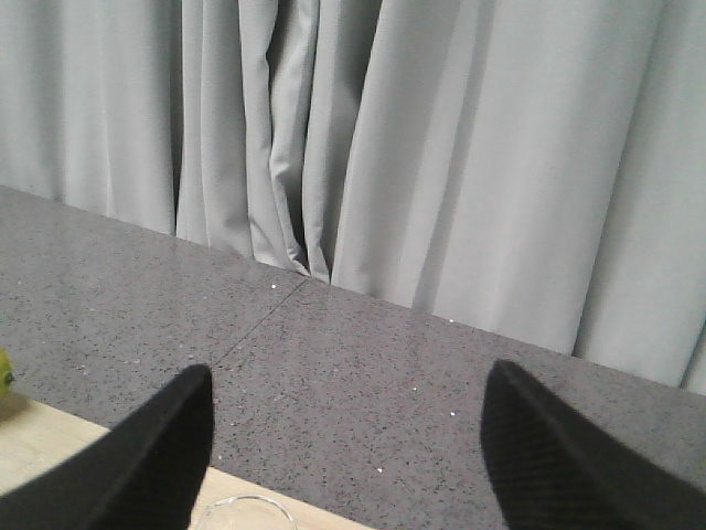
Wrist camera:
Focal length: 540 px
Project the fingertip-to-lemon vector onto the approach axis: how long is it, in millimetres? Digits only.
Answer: 220
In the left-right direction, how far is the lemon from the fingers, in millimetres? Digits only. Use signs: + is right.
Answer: -233
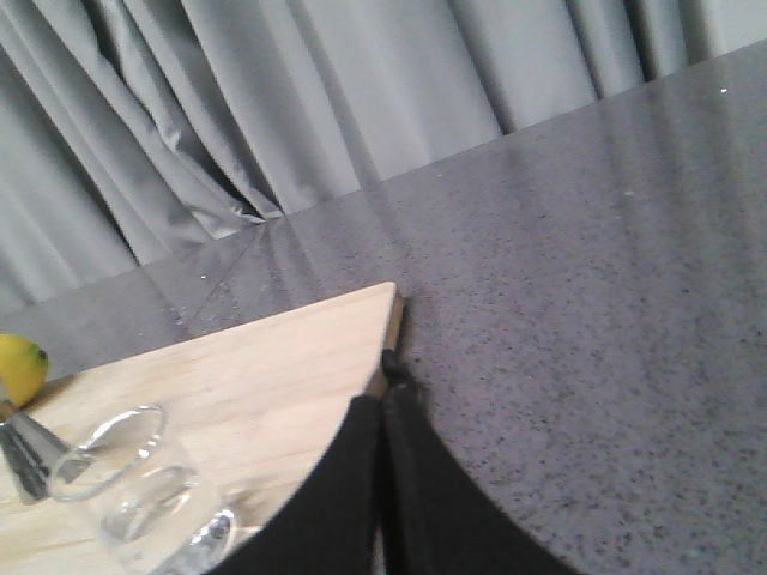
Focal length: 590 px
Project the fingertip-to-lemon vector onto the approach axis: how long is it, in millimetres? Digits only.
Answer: 303
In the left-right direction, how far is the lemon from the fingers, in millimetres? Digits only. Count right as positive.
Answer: -273
